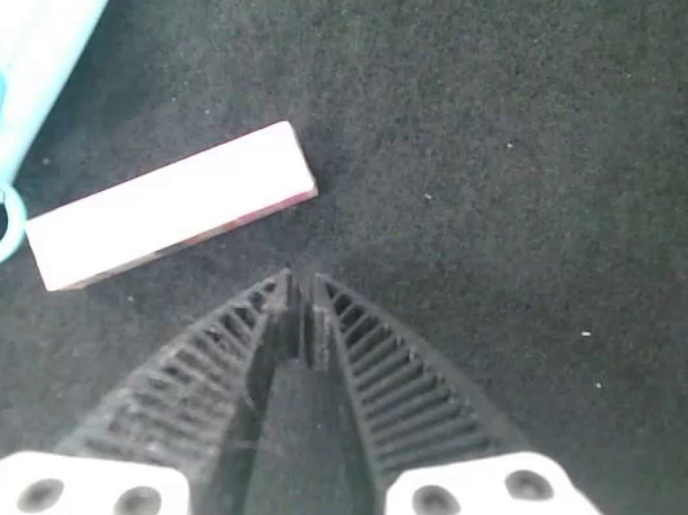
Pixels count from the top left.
Would you say the pink eraser is wider than 1 centimetre?
(A) No (B) Yes
(B) Yes
how long is the pink eraser actually, not in the image
(A) 1.4 centimetres (B) 4.3 centimetres (C) 7.7 centimetres (D) 2.4 centimetres
(C) 7.7 centimetres
